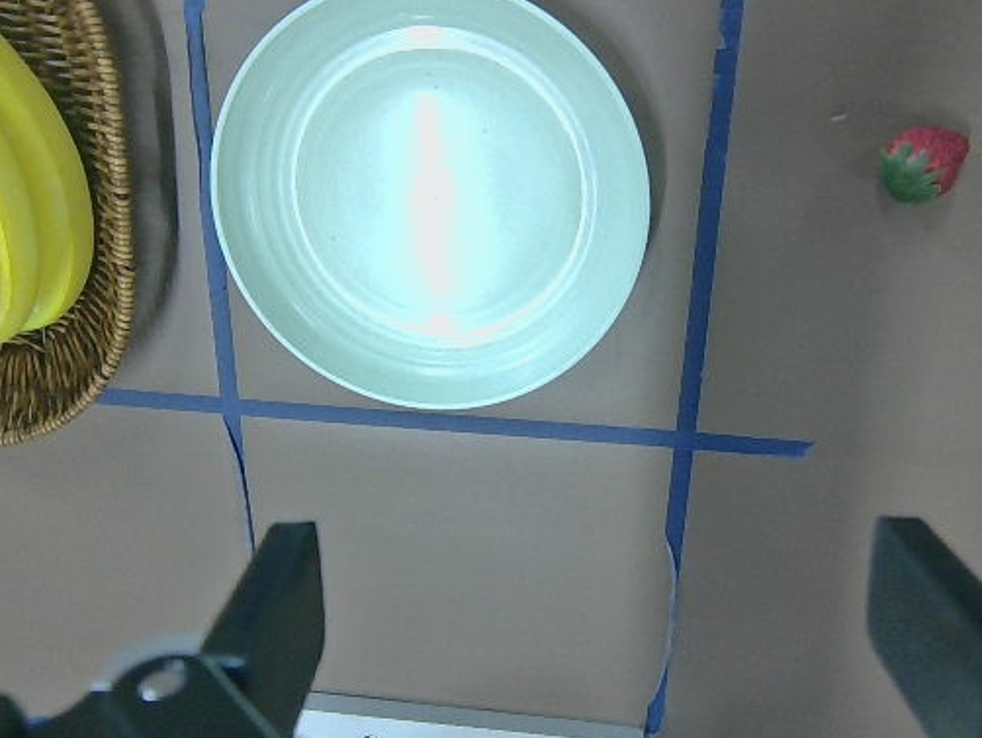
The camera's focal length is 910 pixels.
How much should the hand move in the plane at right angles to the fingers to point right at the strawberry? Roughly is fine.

6 inches to the right / 2 inches up

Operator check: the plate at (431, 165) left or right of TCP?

left

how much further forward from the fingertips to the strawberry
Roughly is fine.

approximately 9 inches

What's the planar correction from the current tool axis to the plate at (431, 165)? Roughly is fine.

2 inches to the left / 2 inches up

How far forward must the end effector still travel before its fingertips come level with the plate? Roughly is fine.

approximately 11 inches

